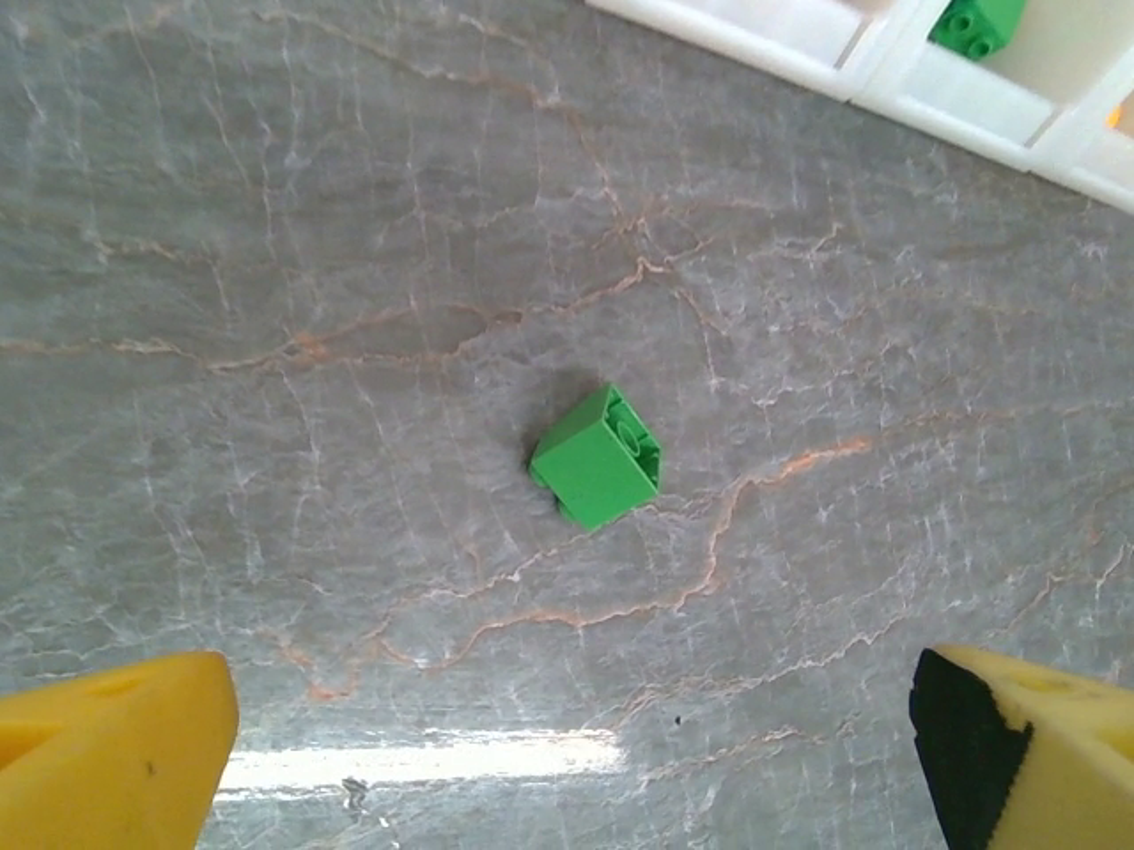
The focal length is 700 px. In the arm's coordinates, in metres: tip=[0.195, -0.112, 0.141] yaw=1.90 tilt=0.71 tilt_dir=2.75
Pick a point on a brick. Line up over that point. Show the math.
Brick: pixel (599, 457)
Where the gripper would land: (357, 567)
Error right in the picture ≈ 0.069 m
Error up in the picture ≈ 0.031 m
Picture right, in the arm's axes = (cos(yaw), sin(yaw)) = (cos(1.90), sin(1.90)) = (-0.323, 0.946)
Picture up, in the arm's axes = (-sin(yaw), cos(yaw)) = (-0.946, -0.323)
Move = error right × picture right + error up × picture up = 0.069 × (-0.323, 0.946) + 0.031 × (-0.946, -0.323) = (-0.052, 0.055) m
Goal = tip + move = (0.195, -0.112) + (-0.052, 0.055) = (0.143, -0.057) m
Length of the move = √((-0.052)² + 0.055²) = 0.076 m
Lined up already (within 0.02 m)? 0.076 ≥ 0.02, so no
